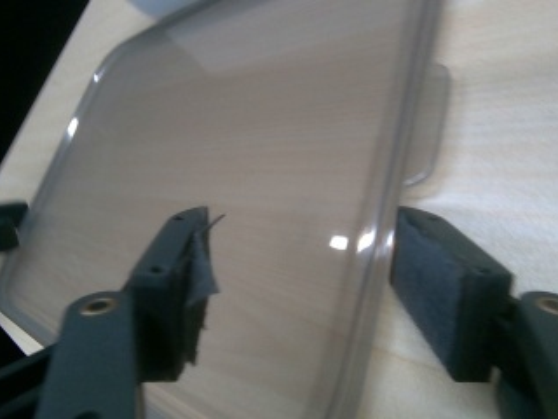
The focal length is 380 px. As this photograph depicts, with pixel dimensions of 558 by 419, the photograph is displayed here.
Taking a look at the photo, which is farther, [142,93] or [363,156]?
[142,93]

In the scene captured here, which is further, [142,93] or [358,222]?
[142,93]

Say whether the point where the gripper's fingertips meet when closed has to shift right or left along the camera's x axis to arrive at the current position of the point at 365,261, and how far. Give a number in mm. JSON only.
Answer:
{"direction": "right", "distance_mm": 20}

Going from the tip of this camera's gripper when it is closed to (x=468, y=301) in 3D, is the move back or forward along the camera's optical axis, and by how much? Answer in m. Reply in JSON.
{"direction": "back", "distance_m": 0.050}

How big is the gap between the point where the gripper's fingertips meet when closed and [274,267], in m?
0.035

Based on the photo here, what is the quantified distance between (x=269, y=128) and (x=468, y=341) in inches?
5.13

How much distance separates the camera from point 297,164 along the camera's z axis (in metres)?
0.156

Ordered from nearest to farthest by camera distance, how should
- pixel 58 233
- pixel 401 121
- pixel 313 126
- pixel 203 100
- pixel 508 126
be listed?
pixel 508 126 → pixel 401 121 → pixel 313 126 → pixel 203 100 → pixel 58 233

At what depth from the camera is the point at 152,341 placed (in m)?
0.073

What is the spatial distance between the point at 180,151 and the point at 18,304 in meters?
0.182

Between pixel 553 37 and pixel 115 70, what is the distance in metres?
0.321

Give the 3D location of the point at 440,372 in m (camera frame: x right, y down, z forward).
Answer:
(0.041, 0.042, 0.098)

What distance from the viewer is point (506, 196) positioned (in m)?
0.105

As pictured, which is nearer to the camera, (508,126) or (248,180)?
(508,126)

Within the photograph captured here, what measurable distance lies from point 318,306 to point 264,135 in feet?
0.279

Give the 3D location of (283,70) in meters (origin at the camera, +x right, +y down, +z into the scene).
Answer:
(0.002, -0.068, 0.185)

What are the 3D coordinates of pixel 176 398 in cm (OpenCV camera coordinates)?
(-4.0, 7.5, 14.7)

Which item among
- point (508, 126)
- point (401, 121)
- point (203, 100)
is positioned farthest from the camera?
point (203, 100)

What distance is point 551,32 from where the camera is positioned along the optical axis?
0.114 meters

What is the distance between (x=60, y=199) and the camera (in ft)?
0.975

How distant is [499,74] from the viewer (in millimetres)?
118

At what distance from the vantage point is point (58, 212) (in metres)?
0.291

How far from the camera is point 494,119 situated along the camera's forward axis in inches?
4.49

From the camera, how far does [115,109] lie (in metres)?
0.297

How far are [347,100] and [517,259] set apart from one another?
0.085 m

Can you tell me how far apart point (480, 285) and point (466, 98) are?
3.20 inches

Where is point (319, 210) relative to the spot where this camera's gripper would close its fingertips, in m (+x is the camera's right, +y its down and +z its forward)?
(0.010, -0.006, 0.028)
